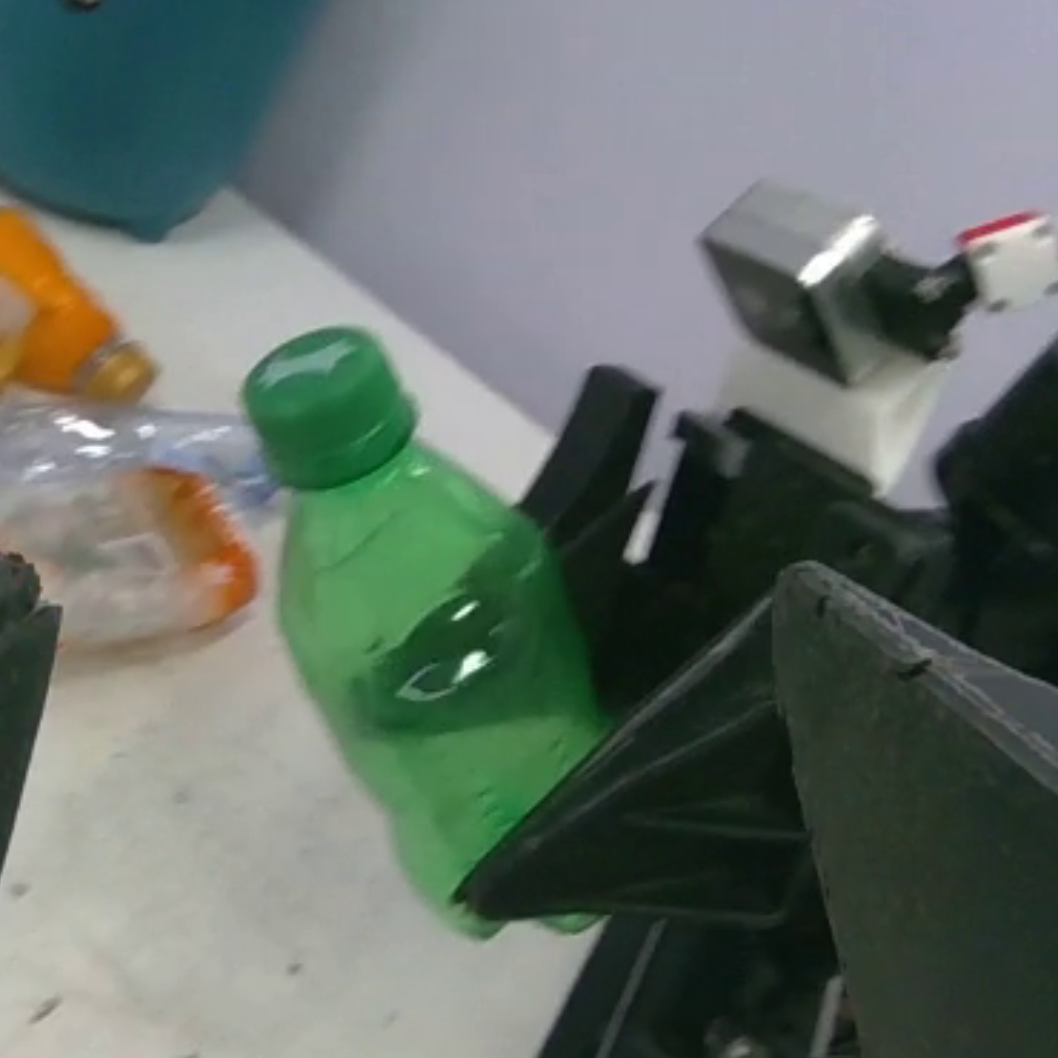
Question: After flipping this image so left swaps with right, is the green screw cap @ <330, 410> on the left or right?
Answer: Right.

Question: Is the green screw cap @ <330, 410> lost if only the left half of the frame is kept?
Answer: No.

